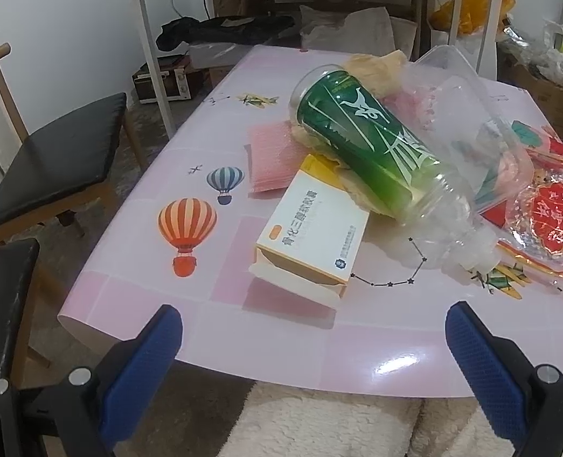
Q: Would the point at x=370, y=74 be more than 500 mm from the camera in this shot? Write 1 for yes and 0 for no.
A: 0
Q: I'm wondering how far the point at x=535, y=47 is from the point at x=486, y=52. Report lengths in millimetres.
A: 975 mm
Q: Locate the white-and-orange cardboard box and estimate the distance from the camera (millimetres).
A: x=310, y=237, 255 mm
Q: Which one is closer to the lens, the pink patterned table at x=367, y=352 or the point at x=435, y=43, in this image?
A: The pink patterned table at x=367, y=352
